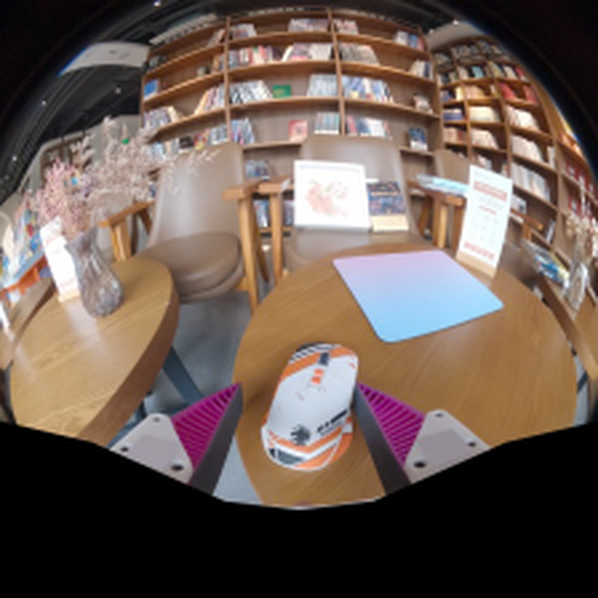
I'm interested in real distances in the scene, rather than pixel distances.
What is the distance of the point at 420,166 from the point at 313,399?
7.732 feet

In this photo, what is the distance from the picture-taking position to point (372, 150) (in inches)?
32.49

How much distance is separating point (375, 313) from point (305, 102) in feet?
6.039

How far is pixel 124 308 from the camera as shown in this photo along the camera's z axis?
32.0cm

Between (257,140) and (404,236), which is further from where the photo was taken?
(257,140)

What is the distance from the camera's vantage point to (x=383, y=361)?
0.228 metres

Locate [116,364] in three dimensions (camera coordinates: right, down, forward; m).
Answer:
(-0.236, 0.085, 0.220)

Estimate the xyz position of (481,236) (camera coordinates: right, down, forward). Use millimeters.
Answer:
(375, -127, 355)

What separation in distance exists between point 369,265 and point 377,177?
67.5cm

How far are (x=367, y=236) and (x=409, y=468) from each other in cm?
77.3

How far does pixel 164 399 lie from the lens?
71.0cm

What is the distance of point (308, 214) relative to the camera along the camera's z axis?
2.696 feet

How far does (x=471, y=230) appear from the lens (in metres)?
0.372

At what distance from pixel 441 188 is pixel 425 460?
781 mm

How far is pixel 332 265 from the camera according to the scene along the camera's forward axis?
0.397m

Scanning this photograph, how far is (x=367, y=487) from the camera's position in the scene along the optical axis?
12.6 centimetres

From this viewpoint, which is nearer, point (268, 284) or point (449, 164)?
point (449, 164)

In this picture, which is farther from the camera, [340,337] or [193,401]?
[193,401]

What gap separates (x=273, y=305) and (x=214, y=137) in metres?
1.820

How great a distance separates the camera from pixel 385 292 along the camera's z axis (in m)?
0.324

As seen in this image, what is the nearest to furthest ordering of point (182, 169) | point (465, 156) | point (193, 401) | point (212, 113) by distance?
point (193, 401)
point (182, 169)
point (212, 113)
point (465, 156)

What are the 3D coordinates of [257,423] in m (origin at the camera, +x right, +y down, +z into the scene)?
(-0.036, 0.109, 0.180)

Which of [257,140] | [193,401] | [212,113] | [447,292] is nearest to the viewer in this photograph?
[447,292]
